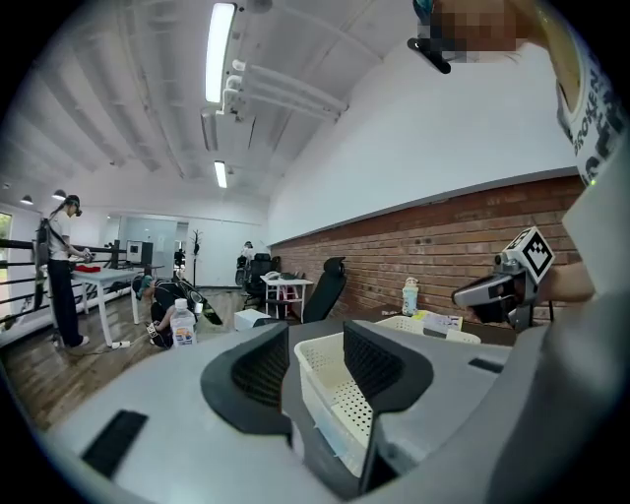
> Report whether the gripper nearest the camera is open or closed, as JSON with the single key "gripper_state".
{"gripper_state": "open"}
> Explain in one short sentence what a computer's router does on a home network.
A router passes data between the devices on a home network and the internet.
> Let me know the depth of the office chair near (325, 284). Report lengths in meters. Leave out the unit.
1.33
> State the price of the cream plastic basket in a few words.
Can't tell from the photo.
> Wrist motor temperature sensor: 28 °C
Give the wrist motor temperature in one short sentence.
The wrist motor temperature is 28 °C.
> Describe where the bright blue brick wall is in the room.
The brick wall is on the right side of the room, but it is reddish-brown rather than bright blue.
